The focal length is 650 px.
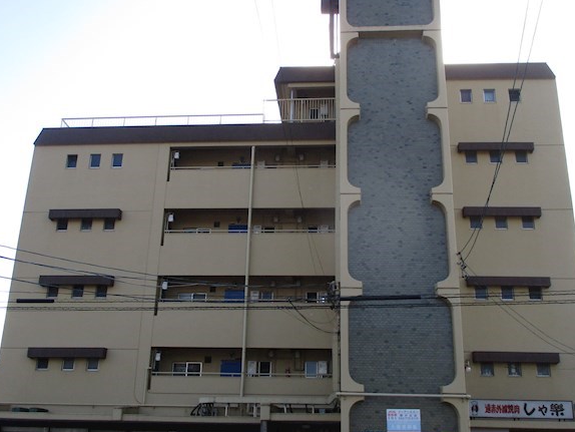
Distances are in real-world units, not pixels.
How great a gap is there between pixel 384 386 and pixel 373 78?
11387mm

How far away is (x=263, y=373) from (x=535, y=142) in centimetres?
1605

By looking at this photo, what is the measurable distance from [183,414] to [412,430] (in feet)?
36.1

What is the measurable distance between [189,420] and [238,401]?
2.35 metres

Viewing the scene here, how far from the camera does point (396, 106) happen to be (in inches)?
950

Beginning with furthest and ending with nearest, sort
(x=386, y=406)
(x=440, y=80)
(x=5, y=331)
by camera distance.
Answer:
(x=5, y=331) → (x=440, y=80) → (x=386, y=406)

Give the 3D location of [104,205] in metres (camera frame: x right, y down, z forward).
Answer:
(-8.58, -0.47, 30.47)

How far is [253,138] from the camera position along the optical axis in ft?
101

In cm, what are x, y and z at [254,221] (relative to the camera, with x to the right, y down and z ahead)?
(-156, 24, 3100)

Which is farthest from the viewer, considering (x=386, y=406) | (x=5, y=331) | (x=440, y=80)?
(x=5, y=331)

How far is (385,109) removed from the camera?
79.1 feet

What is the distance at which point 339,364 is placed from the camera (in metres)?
24.0

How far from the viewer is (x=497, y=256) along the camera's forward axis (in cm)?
2786

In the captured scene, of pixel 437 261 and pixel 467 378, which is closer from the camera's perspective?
pixel 437 261

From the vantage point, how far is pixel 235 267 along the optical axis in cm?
2916

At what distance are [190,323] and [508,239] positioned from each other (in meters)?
14.4

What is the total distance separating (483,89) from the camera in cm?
3047

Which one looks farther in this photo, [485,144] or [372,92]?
[485,144]

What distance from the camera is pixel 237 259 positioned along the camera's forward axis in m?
29.2

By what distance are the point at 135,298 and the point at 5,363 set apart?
6269 mm

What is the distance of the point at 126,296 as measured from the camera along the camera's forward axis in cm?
2895

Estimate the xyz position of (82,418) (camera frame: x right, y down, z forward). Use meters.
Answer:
(-8.28, 8.18, 26.28)
